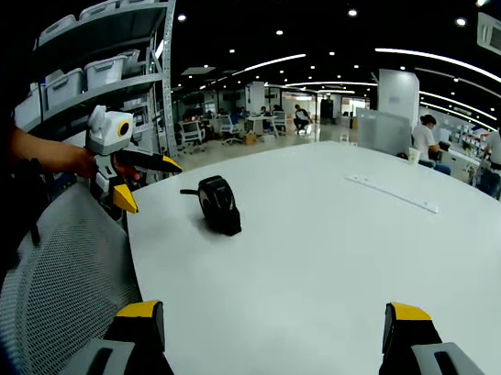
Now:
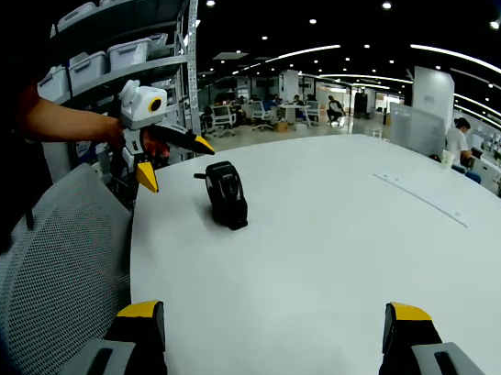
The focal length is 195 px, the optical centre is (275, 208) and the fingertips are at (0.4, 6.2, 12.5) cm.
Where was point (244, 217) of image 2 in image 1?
[238, 224]
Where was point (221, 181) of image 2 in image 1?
[216, 193]
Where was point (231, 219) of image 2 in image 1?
[227, 226]
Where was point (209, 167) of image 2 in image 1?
[203, 181]
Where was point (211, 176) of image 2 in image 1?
[206, 189]
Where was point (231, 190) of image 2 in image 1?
[226, 200]
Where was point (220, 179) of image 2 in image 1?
[215, 191]
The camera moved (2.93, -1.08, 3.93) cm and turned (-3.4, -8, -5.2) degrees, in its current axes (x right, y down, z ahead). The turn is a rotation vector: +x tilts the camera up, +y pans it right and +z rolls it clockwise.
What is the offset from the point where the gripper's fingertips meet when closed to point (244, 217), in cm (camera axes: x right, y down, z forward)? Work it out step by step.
Same point in image 1: (238, 224)
Lens distortion: small
Corrected for the turn = (238, 224) rotated by (3.4, 8, 5.2) degrees = (265, 210)
Parallax in x = 265 - 244 = 21 px
Pixels from centre = 265 - 275 = -10 px
Depth = (focal length * move right - pixels from centre * move ahead) / parallax = (195 * 2.93 - (-10) * 3.93) / 21 = (571.35 - (-39.3)) / 21 = 610.65 / 21 = 29.1 cm
Right of the camera = (x - centre x) * depth / focal length = (244 - 275) * 29.1 / 195 = -4.6 cm
Down from the camera = (y - centre y) * depth / focal length = (217 - 208) * 29.1 / 195 = 1.3 cm
From the fingertips = (right, down, depth) - fingertips = (-4.6, 1.3, 29.1) - (0.4, 6.2, 12.5) = (-5.0, -4.9, 16.6) cm
Is that point where the fingertips would close? no
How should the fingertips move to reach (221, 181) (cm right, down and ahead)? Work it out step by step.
Same point in image 1: (216, 193)
Lens distortion: small
Corrected for the turn = (216, 193) rotated by (3.4, 8, 5.2) degrees = (246, 178)
Parallax in x = 246 - 221 = 25 px
Pixels from centre = 246 - 275 = -29 px
Depth = (focal length * move right - pixels from centre * move ahead) / parallax = (195 * 2.93 - (-29) * 3.93) / 25 = (571.35 - (-113.97)) / 25 = 685.32 / 25 = 27.4 cm
Right of the camera ≈ -7.8 cm
Down from the camera ≈ -4.1 cm
From the fingertips = (right, down, depth) - fingertips = (-7.8, -4.1, 27.4) - (0.4, 6.2, 12.5) = (-8.2, -10.3, 14.9) cm
Is that point where the fingertips would close? no
